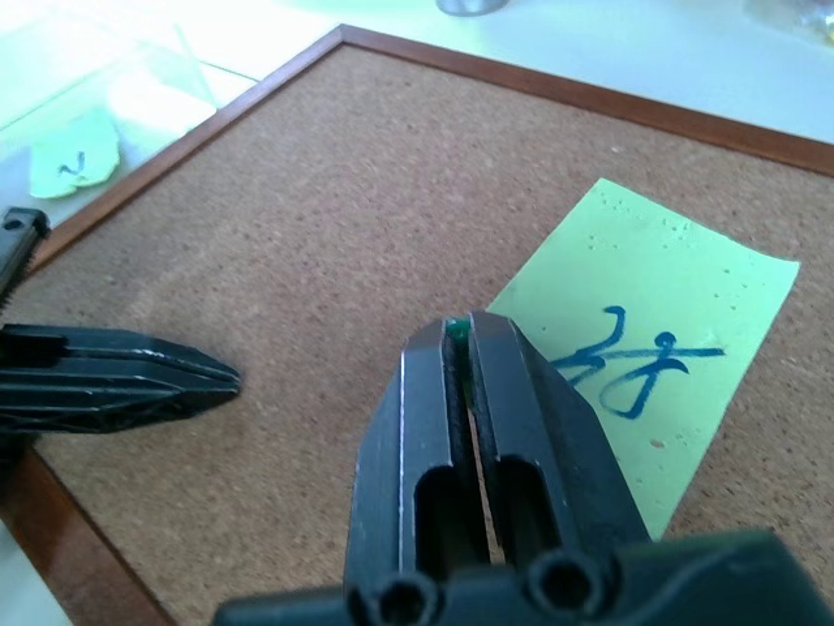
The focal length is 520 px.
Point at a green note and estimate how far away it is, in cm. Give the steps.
Location: (649, 309)
Edges: (507, 286), (729, 401)
Apparent span = √((729 - 507)² + (401 - 286)²) = 250 px
Physical span ≈ 8.1 cm
Distance = focal length × physical span / apparent span = 520 × 8.1 / 250 = 16.8 cm
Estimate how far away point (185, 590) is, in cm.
14.7
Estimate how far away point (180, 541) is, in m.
0.155
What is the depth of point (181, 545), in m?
0.154
